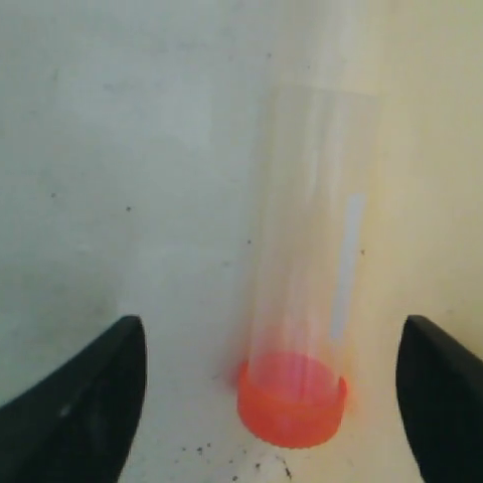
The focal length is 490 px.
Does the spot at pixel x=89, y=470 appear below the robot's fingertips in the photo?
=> Yes.
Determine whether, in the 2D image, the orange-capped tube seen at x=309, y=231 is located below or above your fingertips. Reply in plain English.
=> In the 2D image, the orange-capped tube seen at x=309, y=231 is above the fingertips.
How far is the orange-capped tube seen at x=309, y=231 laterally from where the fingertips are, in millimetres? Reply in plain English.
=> The arm's lateral step to align the jaws with the orange-capped tube seen at x=309, y=231 is 11 mm to the right.
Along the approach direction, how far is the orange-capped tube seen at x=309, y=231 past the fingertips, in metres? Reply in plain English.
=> To be level with the orange-capped tube seen at x=309, y=231, the gripper must still advance 0.048 m.
